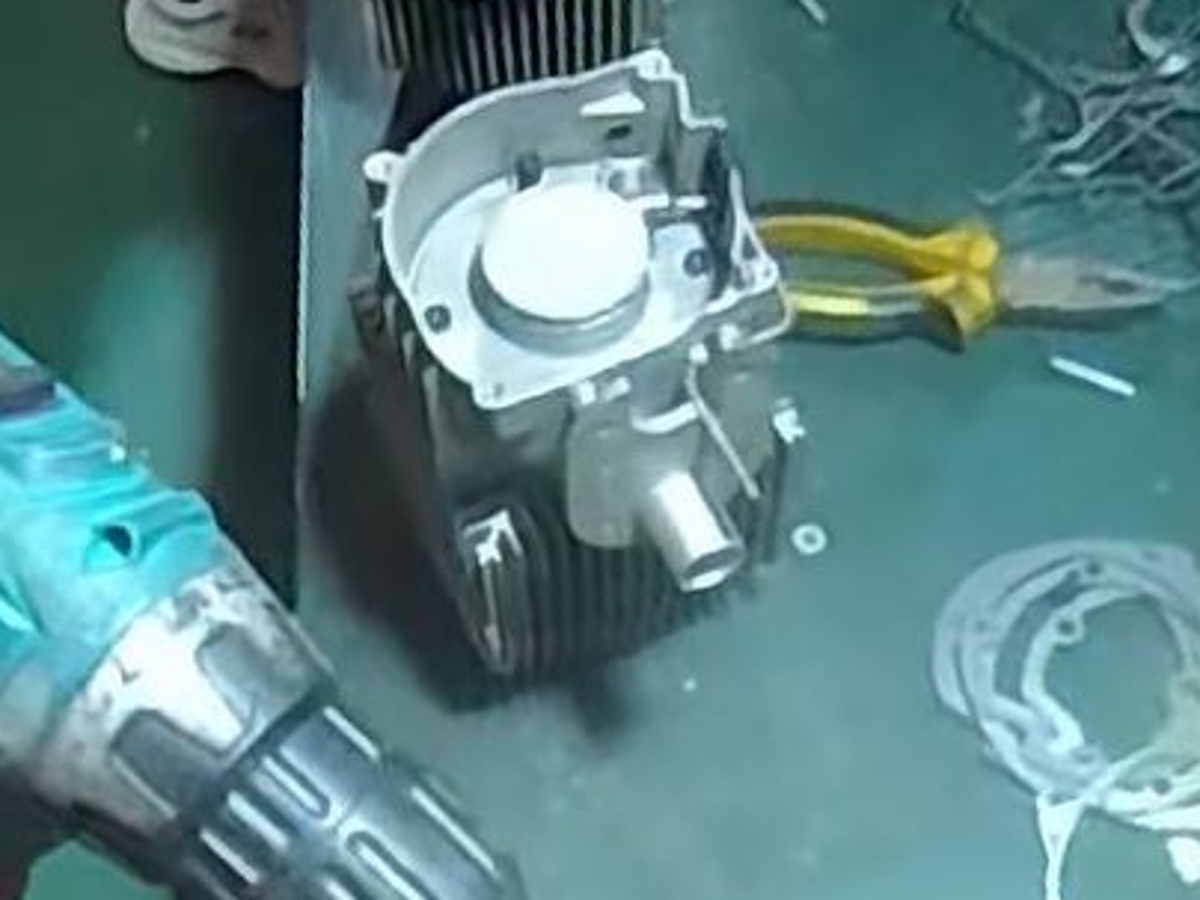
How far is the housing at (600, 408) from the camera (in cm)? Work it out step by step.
Endpoints: (480, 95), (669, 633)
Actual size ≈ 19.8 cm
Size in the image = √((669 - 480)² + (633 - 95)²) = 570 px
Focal length ≈ 1950 px
Depth = focal length · actual size / size in the image = 1950 · 19.8 / 570 = 67.7 cm
